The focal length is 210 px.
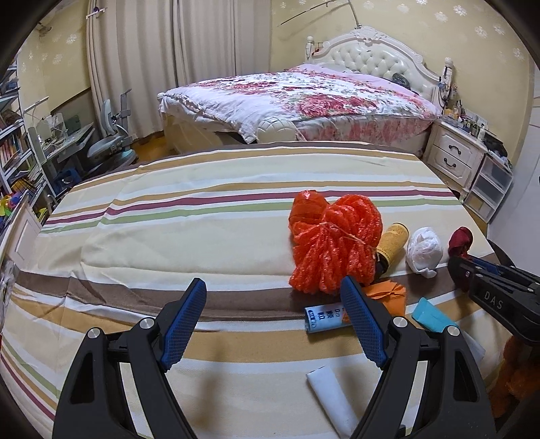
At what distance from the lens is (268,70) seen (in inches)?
98.43

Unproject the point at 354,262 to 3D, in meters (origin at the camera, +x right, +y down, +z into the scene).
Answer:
(0.050, 0.022, 0.118)

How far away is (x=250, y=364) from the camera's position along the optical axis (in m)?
0.119

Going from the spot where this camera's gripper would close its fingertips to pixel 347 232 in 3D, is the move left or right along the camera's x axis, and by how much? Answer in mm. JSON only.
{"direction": "right", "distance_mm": 47}

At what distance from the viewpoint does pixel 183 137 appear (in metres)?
1.296

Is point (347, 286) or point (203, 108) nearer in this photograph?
point (347, 286)

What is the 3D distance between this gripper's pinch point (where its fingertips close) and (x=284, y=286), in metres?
0.034

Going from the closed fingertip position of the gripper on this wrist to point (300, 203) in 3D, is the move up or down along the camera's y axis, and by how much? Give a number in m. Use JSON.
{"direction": "up", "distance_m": 0.054}

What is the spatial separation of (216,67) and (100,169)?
6.223 ft

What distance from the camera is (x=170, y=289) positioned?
15.8 centimetres

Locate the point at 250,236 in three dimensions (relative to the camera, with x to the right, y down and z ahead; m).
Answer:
(-0.021, 0.009, 0.199)

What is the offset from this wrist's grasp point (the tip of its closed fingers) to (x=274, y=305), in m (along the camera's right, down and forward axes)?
(0.002, 0.025, 0.020)

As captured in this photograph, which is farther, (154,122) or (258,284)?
(154,122)

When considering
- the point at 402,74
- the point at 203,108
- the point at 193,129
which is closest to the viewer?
the point at 203,108

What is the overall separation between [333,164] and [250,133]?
0.884 ft

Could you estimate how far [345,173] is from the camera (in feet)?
0.898

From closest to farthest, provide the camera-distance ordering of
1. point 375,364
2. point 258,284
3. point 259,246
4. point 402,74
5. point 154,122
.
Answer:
point 375,364 → point 258,284 → point 259,246 → point 402,74 → point 154,122

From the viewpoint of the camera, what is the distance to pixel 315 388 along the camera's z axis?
0.098 metres

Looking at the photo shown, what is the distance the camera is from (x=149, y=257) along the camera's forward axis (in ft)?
0.592

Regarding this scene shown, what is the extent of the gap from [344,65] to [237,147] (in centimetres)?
244.7

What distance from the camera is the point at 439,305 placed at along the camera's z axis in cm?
13.3

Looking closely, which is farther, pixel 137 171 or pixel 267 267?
pixel 137 171

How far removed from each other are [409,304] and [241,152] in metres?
0.312

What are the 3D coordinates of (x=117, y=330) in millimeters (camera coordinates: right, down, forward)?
(-135, 90, 125)

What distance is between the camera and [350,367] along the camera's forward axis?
0.113 m

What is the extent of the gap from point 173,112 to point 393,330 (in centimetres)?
148.0

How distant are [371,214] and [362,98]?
3.047 ft
